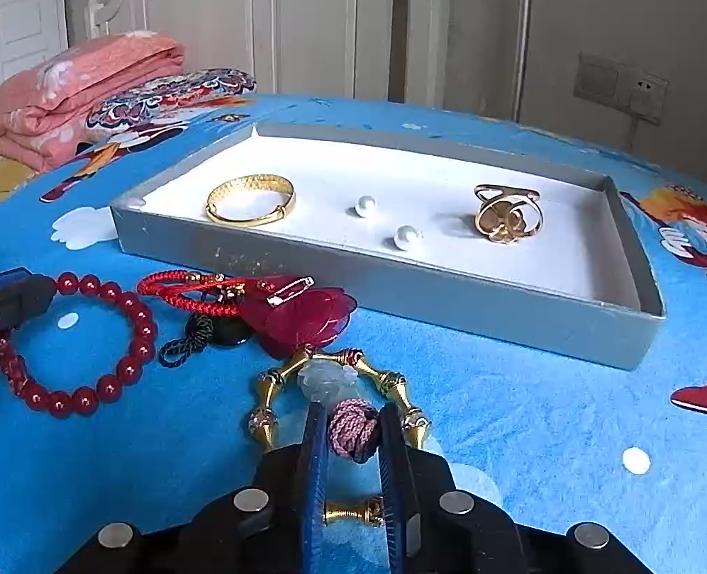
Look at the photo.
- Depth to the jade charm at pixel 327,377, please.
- roughly 14.6 centimetres
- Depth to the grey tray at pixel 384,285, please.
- roughly 19.0 centimetres
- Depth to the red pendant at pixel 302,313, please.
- roughly 17.1 centimetres
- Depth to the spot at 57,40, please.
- roughly 158.6 centimetres
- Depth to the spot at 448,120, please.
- roughly 48.0 centimetres
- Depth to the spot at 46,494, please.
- roughly 11.8 centimetres
